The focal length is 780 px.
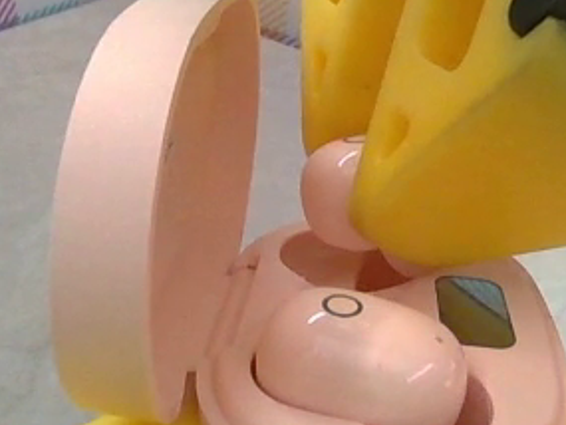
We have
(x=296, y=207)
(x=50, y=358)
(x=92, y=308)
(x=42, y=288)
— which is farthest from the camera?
(x=296, y=207)

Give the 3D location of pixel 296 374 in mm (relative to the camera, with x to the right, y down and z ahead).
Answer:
(2, 15, 74)

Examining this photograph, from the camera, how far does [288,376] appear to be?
2.94 inches

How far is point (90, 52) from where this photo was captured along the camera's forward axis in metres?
0.76

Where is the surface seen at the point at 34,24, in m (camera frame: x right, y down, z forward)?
(-0.248, -0.190, 0.805)

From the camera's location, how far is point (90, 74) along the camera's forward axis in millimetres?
62

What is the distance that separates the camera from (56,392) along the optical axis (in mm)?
423

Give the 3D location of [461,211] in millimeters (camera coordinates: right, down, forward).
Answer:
(19, 0, 82)

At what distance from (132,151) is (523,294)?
5.4 cm

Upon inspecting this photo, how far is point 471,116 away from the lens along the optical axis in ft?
0.23

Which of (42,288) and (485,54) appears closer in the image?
(485,54)

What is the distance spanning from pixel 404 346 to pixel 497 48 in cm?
2.9

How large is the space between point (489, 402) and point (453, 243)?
0.064 feet

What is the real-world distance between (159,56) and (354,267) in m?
0.04

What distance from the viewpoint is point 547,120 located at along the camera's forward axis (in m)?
0.07

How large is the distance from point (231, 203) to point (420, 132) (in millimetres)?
36

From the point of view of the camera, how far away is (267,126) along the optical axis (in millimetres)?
677

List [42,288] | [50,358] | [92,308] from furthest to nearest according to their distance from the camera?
[42,288]
[50,358]
[92,308]

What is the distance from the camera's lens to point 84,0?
0.92 metres

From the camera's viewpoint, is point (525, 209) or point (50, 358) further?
point (50, 358)

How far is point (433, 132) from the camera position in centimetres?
7.4

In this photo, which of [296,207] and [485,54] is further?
[296,207]
